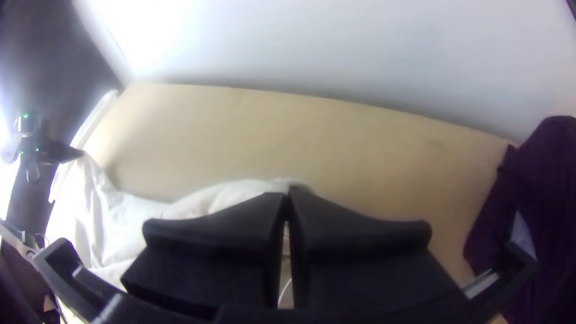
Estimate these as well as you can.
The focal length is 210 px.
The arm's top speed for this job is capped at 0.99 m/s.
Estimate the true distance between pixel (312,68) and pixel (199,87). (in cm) 23.6 cm
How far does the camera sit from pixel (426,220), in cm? 15.3 cm
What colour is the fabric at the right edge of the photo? It is dark purple.
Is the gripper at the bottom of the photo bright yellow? No, it's black.
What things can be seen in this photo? Table, white cloth, dark purple fabric, black gripper, another dark device
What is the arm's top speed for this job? The arm's top speed is 0.99 m/s.
